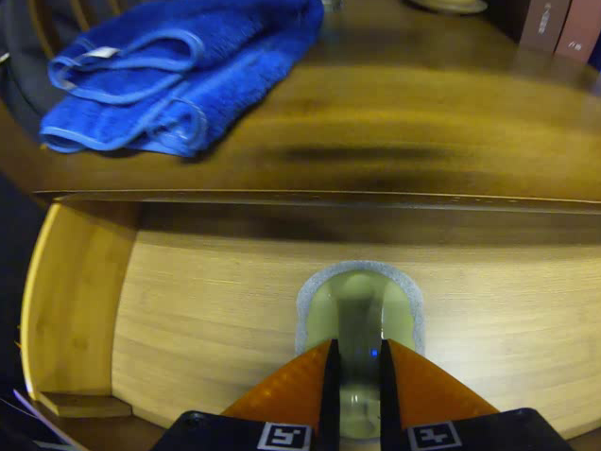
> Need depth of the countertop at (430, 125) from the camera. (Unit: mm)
131mm
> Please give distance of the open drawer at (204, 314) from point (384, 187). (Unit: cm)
18.7cm
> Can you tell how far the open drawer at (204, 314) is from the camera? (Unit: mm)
231mm
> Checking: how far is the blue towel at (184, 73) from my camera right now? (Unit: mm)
135mm
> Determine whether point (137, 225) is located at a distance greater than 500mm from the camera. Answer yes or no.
no
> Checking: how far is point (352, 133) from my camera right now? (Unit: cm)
13.6cm
